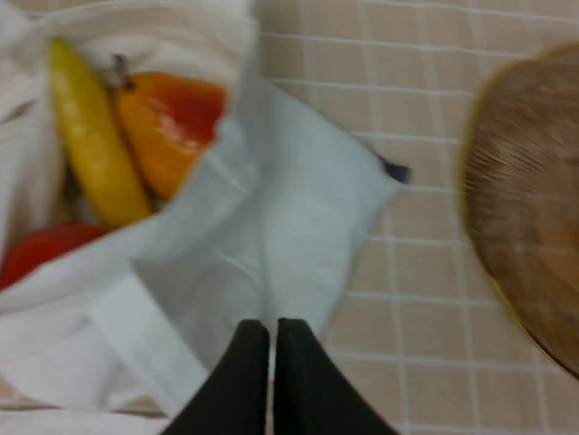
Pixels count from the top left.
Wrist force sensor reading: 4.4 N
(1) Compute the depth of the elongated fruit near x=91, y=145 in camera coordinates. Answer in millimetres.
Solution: 292 millimetres
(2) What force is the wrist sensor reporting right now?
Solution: The wrist sensor is reporting 4.4 N.
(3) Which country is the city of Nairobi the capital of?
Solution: Nairobi is the capital of Kenya.
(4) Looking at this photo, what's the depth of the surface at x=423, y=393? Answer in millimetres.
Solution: 348 millimetres
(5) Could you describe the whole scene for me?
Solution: On a beige surface with a grid of pale lines, a crumpled white cloth or bag holds a yellow elongated item, an orange-and-red pear-like item and something red. A round brown object with a yellowish rim is partly visible on the right. Dark gripper fingers poke in from the bottom, and the image is a little blurry.
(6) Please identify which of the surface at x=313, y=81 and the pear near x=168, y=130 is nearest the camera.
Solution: The pear near x=168, y=130
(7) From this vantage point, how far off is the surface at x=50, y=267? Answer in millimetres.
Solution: 232 millimetres
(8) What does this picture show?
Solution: It shows a white cloth or bag holding colorful fruit-like items, next to a round brown object on a checked surface, with dark gripper fingers at the bottom edge.
